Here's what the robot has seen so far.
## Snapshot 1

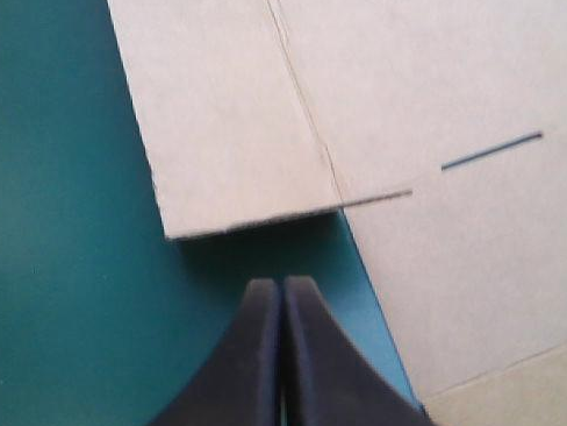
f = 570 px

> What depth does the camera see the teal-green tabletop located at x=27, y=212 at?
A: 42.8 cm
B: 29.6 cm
B
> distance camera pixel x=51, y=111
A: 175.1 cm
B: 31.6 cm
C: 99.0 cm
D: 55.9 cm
B
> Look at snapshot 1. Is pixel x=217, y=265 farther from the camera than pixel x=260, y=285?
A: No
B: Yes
B
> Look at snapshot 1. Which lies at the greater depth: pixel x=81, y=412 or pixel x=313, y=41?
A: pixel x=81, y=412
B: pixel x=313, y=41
B
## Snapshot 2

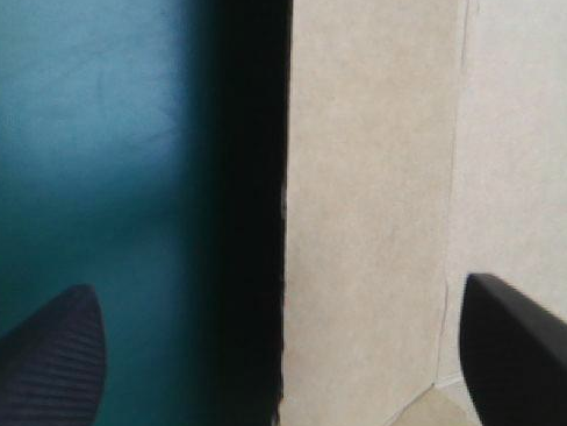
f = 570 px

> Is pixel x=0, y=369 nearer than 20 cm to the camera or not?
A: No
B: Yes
B
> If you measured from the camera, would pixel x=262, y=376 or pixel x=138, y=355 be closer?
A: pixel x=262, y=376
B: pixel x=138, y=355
B
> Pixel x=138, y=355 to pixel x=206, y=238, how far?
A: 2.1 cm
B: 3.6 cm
B
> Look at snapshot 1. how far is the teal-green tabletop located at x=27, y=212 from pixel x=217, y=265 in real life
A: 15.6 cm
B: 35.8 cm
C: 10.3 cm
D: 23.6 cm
C
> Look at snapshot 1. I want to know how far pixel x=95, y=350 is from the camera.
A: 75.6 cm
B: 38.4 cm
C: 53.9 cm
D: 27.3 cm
D
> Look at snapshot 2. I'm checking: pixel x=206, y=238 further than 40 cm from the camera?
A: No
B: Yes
A
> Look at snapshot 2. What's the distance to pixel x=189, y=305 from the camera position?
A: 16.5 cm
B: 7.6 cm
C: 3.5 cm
A
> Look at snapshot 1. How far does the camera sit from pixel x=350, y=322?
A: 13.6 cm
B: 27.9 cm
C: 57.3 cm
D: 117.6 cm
B
